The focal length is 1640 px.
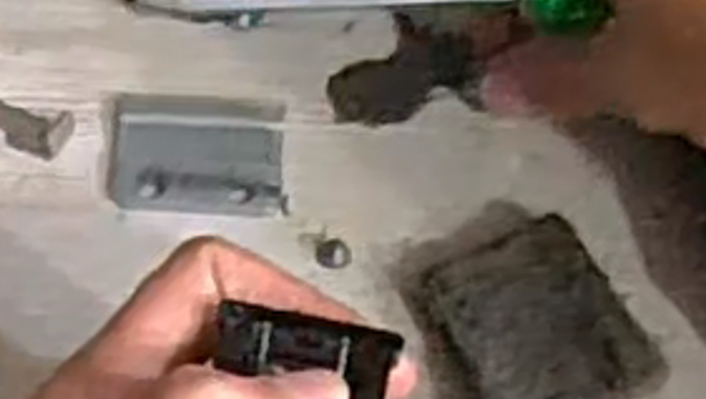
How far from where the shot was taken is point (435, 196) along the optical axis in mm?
451

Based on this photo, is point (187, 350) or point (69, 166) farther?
point (69, 166)

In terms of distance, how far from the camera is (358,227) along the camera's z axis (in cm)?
44.1

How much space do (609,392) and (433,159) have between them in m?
0.09

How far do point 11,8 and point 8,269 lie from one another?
9.1cm

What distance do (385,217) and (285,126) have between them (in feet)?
0.13

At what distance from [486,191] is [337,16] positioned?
0.244ft

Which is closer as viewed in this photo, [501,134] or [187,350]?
[187,350]

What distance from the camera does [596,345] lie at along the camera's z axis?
0.40 metres

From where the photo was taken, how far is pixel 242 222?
1.430ft

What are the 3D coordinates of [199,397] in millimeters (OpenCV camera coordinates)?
(-27, 35, 286)

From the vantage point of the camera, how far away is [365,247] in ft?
1.43

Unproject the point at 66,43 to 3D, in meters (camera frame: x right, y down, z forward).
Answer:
(-0.083, -0.045, 0.468)

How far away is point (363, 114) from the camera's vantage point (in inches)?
18.38

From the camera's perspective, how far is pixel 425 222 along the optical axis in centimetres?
44.5

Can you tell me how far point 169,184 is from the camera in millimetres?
440

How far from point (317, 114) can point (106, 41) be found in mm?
65

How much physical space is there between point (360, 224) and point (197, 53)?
0.238ft

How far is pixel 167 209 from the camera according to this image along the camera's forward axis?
1.430 feet

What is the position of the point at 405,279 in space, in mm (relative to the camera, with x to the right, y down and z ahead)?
(14, 21, 429)

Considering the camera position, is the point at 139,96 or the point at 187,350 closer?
the point at 187,350
